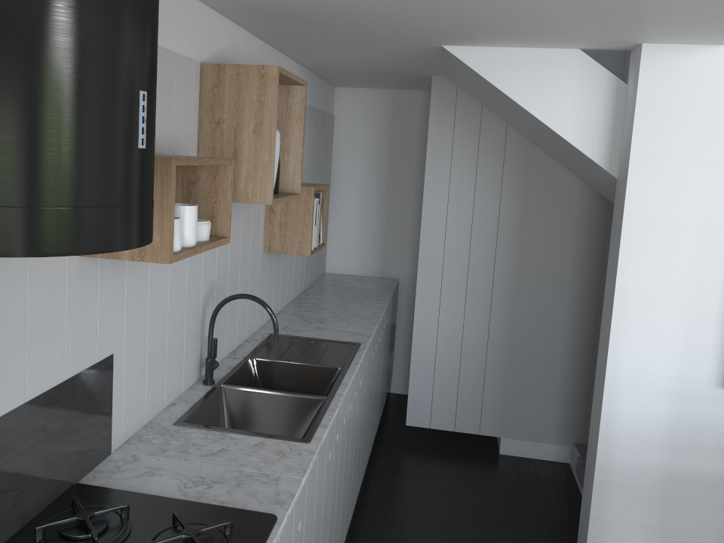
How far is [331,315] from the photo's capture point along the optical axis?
12.3 feet

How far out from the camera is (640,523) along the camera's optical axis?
117 inches

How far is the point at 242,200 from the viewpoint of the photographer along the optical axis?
2344 mm

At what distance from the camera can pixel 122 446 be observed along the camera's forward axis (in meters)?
1.97

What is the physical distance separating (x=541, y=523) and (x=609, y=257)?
144 centimetres

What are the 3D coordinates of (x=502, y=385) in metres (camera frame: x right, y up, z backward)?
(0.86, -0.70, -4.19)

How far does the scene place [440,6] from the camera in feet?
7.15

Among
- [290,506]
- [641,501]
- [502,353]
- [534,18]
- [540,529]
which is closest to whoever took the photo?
[290,506]

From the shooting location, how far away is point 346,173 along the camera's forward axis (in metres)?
4.98

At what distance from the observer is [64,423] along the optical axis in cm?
165

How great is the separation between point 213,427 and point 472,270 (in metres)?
2.32

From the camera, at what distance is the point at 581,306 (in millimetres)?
4053

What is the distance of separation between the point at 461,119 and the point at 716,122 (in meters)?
1.55

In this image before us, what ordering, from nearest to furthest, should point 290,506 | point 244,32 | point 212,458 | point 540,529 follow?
point 290,506 < point 212,458 < point 244,32 < point 540,529

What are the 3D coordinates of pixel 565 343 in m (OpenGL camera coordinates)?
(1.22, -0.43, -4.10)

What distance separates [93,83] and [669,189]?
2.43 metres

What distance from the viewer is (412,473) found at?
3.92 m

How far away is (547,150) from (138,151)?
310 cm

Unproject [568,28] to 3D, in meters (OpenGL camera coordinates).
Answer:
(0.75, 0.89, -2.44)

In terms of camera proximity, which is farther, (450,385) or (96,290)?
(450,385)

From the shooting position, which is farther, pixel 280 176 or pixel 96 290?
pixel 280 176

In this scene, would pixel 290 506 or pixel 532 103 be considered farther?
pixel 532 103

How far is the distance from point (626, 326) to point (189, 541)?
6.69 ft
